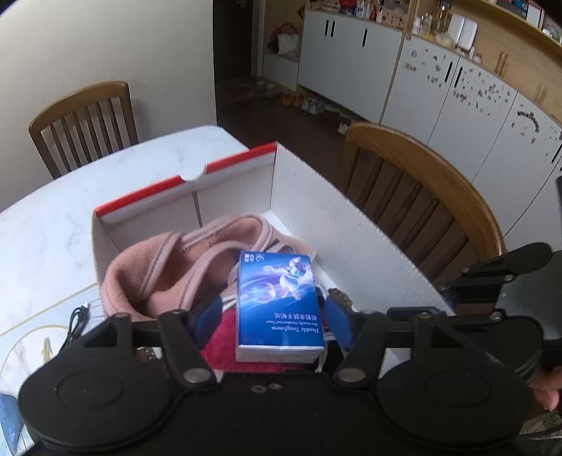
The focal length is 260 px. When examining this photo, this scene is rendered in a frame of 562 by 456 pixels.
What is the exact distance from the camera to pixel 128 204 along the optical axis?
8.42 inches

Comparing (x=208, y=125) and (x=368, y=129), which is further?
(x=208, y=125)

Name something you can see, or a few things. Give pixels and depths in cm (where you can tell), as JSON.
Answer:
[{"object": "black cable", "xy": [77, 322]}, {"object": "white marble-pattern table", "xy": [70, 196], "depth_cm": 35.0}]

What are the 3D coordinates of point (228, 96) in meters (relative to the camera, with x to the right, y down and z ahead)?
(-0.473, -1.397, 2.252)

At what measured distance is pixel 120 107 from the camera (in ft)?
2.631

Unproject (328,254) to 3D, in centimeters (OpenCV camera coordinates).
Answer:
(5.6, 1.5, 28.3)

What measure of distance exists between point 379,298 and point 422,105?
1674 mm

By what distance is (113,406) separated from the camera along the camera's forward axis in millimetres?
42

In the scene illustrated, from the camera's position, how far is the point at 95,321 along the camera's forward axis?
0.770 feet

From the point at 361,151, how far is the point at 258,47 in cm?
252.8

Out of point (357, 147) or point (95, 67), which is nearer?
point (357, 147)

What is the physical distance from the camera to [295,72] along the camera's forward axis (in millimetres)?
2135

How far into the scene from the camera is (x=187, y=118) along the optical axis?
112.3cm

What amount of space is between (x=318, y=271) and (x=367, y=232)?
101 millimetres

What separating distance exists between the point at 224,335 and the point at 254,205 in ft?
0.653

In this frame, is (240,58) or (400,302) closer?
(400,302)

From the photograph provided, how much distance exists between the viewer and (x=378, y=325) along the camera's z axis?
89mm

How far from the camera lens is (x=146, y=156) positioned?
418mm
